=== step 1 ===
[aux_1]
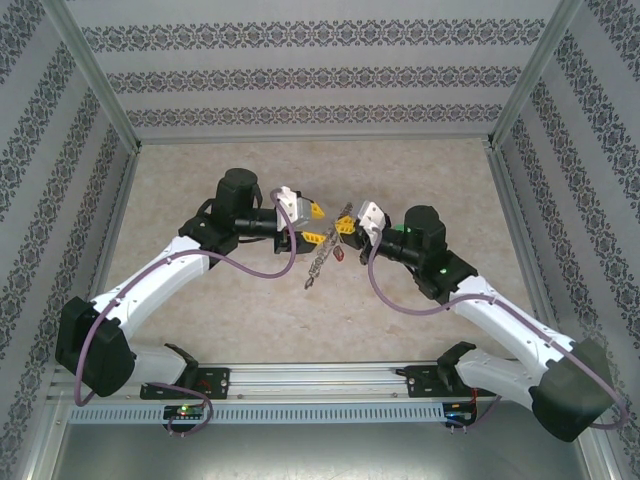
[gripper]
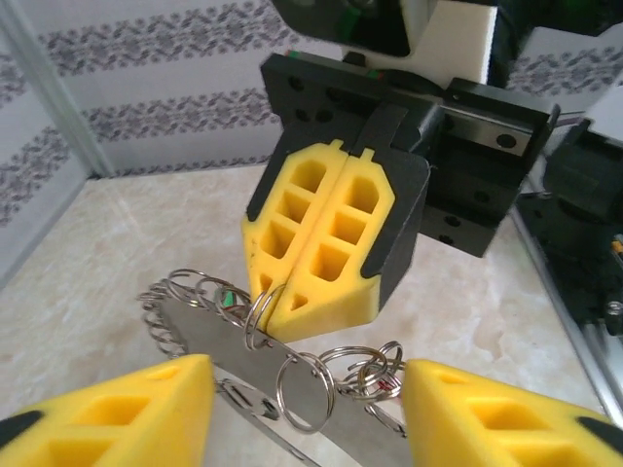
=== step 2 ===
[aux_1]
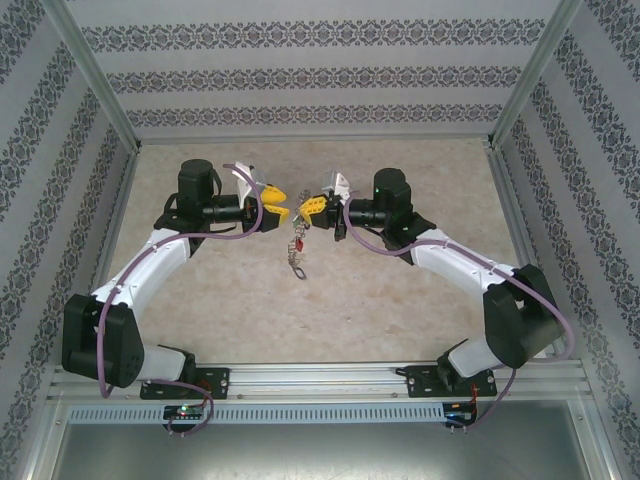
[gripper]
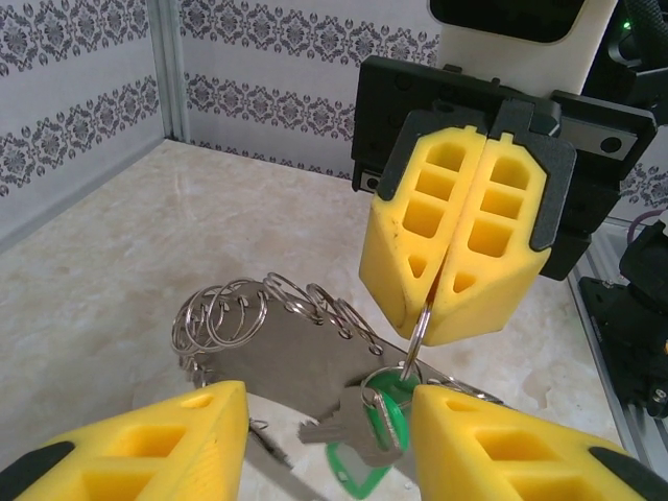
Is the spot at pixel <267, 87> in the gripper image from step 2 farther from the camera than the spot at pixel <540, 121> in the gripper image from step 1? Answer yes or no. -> yes
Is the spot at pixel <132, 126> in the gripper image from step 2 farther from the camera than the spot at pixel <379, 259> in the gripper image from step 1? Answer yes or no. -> yes
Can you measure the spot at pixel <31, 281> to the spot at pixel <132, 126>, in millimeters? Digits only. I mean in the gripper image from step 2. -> 372
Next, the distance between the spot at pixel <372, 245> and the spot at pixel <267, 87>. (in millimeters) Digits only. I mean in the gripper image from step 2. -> 708
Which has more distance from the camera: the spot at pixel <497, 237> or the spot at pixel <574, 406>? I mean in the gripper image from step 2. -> spot at pixel <574, 406>
